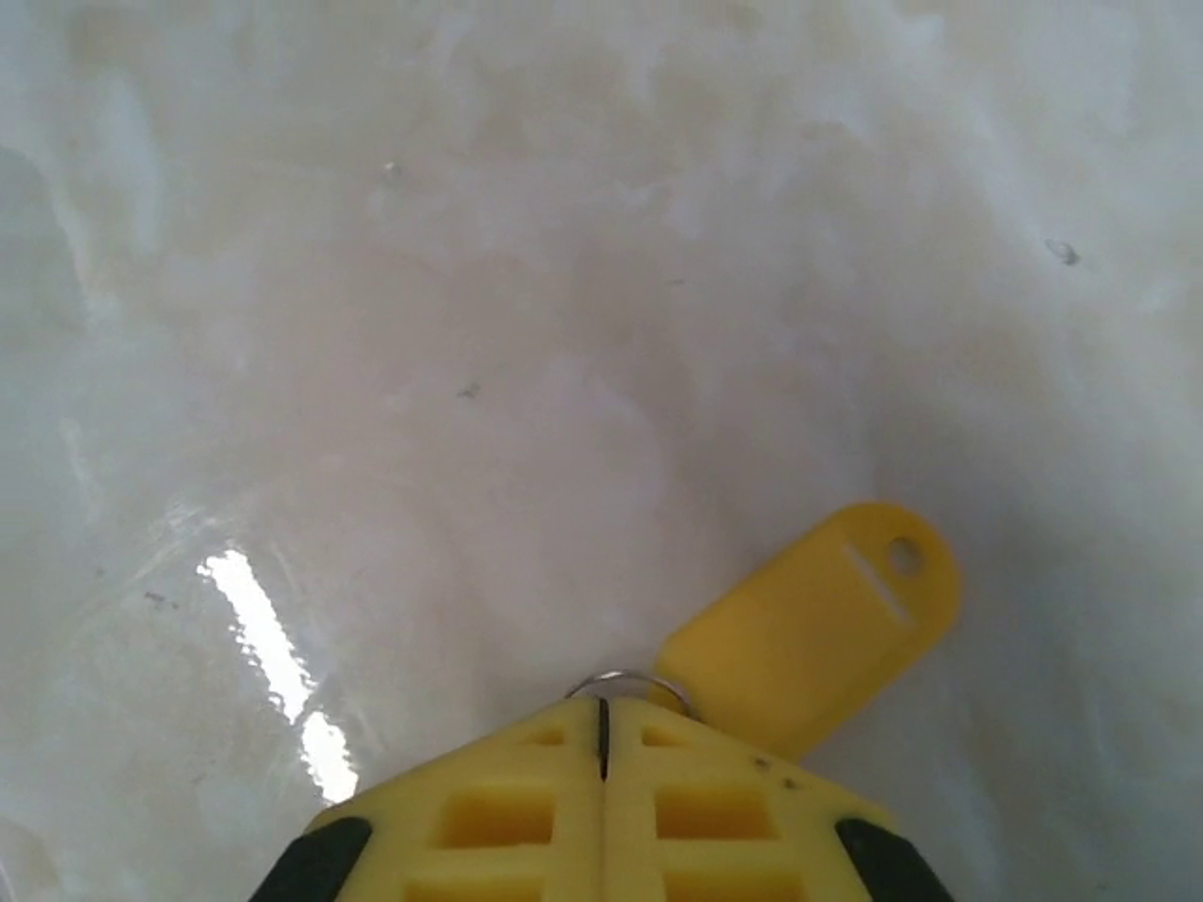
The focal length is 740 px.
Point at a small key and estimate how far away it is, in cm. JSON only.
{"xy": [814, 624], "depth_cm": 10.1}
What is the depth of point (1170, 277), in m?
0.116
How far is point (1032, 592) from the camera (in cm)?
10.6
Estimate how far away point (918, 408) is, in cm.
11.0
